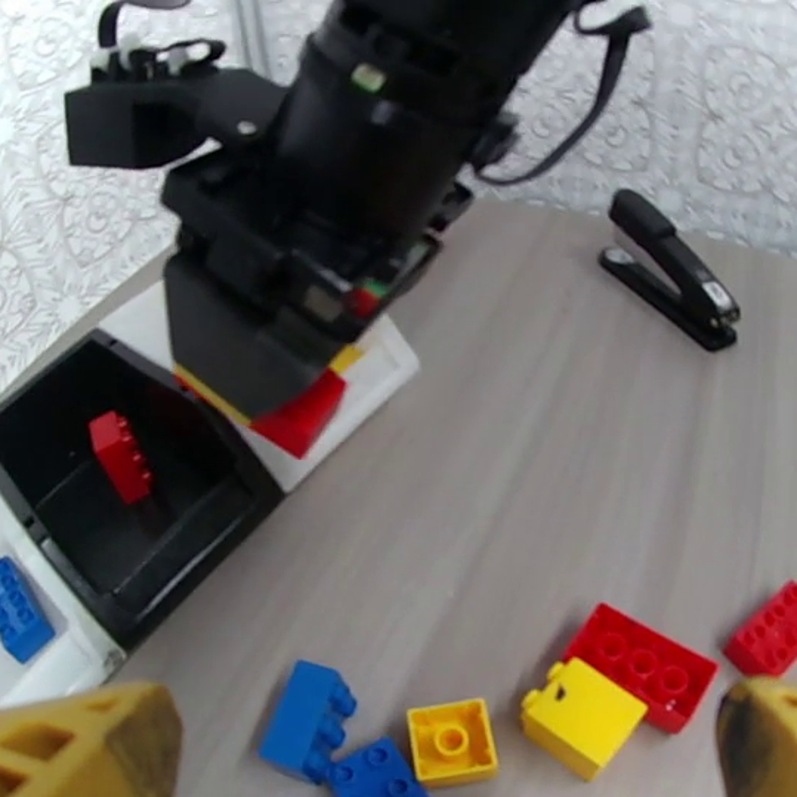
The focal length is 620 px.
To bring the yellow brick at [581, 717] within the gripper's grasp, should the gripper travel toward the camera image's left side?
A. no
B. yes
A. no
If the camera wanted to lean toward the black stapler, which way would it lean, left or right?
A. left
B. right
B. right
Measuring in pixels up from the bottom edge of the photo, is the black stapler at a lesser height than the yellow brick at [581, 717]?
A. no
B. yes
A. no
